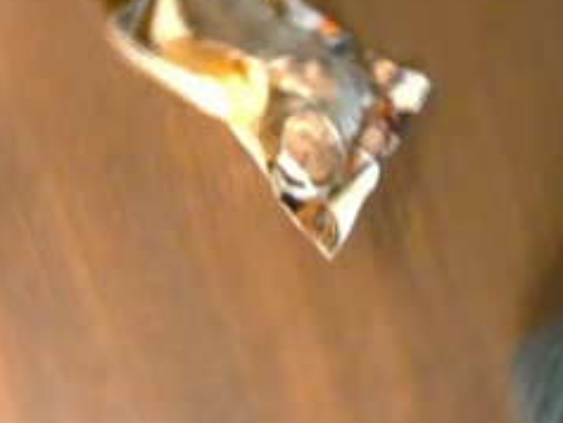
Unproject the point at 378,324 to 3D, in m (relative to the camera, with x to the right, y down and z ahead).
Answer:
(0.059, 0.067, 0.482)

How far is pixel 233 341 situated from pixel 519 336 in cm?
18.9

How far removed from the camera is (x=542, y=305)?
515 mm

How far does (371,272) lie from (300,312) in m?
0.050

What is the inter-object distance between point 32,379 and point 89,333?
38 mm

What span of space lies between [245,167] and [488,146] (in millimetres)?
158

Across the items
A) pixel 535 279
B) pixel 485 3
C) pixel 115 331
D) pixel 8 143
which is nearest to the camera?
pixel 8 143

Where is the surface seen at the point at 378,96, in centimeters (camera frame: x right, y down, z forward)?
(5.7, -6.8, 45.1)

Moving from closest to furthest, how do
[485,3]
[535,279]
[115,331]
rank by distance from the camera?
[115,331] < [485,3] < [535,279]

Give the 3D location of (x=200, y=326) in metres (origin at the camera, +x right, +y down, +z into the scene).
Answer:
(-0.046, 0.065, 0.449)

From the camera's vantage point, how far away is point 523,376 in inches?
19.65

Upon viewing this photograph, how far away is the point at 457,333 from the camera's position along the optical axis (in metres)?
0.499

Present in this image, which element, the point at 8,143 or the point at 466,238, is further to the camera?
the point at 466,238

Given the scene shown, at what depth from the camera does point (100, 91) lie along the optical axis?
413mm

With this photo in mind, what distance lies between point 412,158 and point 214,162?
0.402 feet

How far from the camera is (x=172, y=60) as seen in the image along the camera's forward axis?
0.370 meters

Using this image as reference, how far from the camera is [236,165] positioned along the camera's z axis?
44.1 cm

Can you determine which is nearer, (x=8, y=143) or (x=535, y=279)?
(x=8, y=143)

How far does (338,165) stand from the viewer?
0.405 m

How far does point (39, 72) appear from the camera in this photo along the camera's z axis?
402 mm

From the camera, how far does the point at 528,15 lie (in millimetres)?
483

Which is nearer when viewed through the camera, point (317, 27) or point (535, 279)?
point (317, 27)

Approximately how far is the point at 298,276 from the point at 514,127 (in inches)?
6.62
